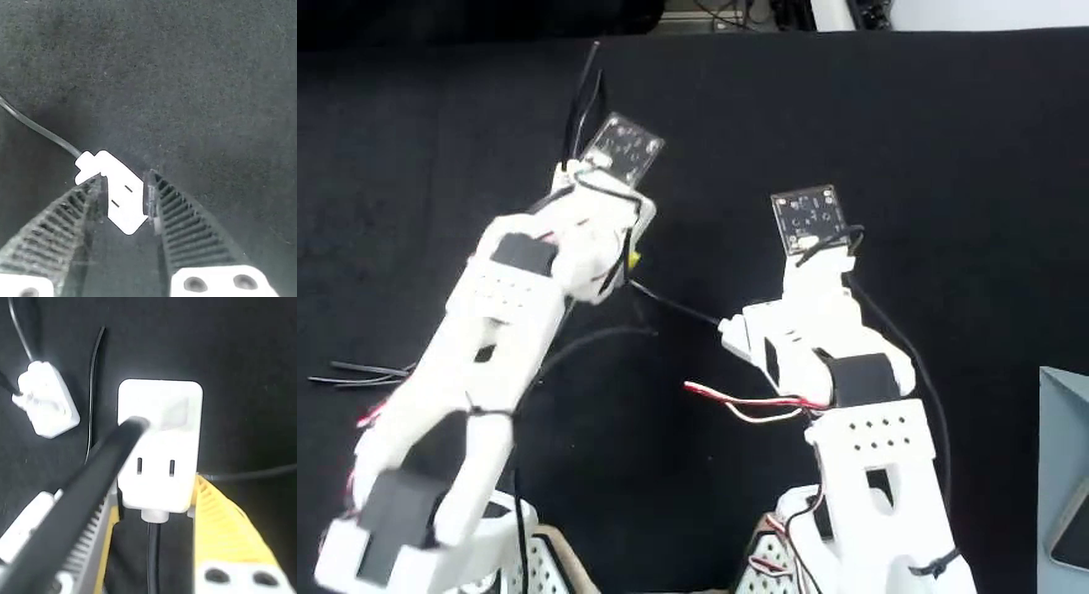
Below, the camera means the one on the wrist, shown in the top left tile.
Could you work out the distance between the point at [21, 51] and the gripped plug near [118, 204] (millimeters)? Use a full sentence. Measured point to point, the point at [21, 51] and the gripped plug near [118, 204] are 129 millimeters apart.
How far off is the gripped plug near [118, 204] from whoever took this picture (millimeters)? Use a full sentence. The gripped plug near [118, 204] has a depth from the camera of 178 millimeters.
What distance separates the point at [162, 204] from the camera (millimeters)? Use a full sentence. The camera is separated from the point at [162, 204] by 112 millimeters.
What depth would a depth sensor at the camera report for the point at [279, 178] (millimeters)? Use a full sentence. From where the picture was taken, the point at [279, 178] is about 207 millimeters away.
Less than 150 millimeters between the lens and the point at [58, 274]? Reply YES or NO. YES
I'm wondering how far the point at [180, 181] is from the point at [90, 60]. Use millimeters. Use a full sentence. The segment joining the point at [90, 60] and the point at [180, 181] has a length of 105 millimeters.
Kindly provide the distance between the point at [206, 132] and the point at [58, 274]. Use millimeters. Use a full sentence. Taking depth into account, the point at [206, 132] and the point at [58, 274] are 151 millimeters apart.
